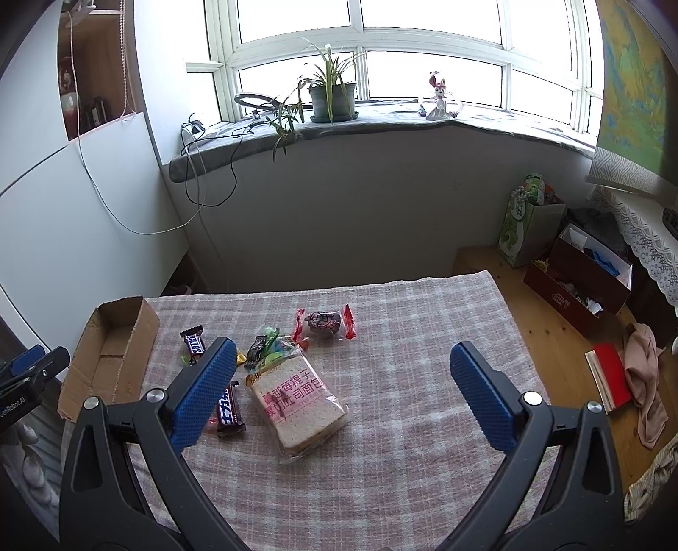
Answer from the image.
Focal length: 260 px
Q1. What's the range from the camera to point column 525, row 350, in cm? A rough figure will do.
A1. 32 centimeters.

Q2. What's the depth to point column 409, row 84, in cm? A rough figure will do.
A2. 112 centimeters.

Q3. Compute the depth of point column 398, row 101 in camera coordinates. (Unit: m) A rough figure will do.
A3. 1.05 meters.

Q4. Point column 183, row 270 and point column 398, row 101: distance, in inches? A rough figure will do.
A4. 48 inches.

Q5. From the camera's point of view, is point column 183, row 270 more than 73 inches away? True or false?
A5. False.

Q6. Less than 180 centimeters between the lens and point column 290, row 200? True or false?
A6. True.

